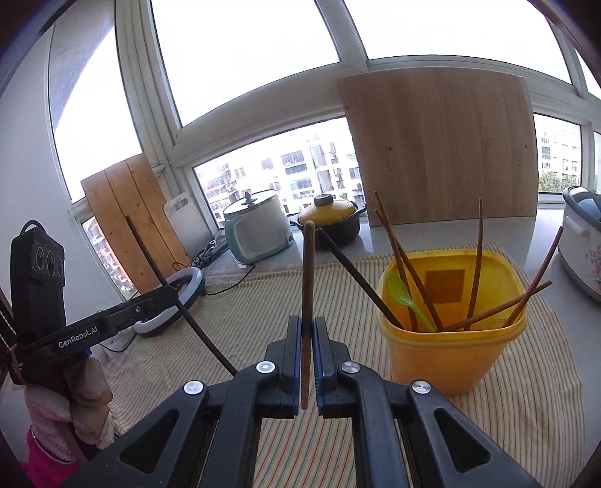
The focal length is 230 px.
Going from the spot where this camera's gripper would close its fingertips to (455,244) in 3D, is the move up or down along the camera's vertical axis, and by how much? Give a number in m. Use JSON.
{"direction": "up", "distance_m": 0.071}

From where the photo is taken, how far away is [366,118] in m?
0.466

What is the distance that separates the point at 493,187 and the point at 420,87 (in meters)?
0.318

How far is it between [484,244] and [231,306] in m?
0.576

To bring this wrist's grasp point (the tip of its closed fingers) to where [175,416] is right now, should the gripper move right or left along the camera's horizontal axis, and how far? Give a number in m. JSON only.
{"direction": "left", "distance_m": 0.041}

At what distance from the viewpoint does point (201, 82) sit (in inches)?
21.33

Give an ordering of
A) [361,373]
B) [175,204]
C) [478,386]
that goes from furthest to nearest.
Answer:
[175,204], [478,386], [361,373]

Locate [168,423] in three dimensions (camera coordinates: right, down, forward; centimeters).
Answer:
(-4.1, 5.0, 4.9)

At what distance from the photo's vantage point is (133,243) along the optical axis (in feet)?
1.825

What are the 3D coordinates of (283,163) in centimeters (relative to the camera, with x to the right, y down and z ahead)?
(-5.9, -30.9, 69.4)

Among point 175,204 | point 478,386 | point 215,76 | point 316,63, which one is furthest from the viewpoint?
point 175,204

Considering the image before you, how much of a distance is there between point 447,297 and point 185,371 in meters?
0.430

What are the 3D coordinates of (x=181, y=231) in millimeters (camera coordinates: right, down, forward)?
(-426, -103, 736)

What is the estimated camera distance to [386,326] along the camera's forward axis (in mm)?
166

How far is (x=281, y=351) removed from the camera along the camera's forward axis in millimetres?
89

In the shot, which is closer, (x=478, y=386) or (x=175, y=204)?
(x=478, y=386)

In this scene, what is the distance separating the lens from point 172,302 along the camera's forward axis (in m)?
0.166

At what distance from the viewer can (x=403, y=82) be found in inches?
15.16

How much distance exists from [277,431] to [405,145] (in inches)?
24.22

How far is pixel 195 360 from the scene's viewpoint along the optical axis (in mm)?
367

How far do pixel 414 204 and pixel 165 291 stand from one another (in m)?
0.577

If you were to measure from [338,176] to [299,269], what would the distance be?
33.8cm

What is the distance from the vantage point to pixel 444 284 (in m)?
0.229

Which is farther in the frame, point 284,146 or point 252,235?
point 284,146

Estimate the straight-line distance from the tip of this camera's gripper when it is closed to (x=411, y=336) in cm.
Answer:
8.2

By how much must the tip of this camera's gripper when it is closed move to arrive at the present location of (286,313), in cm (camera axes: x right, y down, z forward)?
(-3.1, 6.2, 28.8)
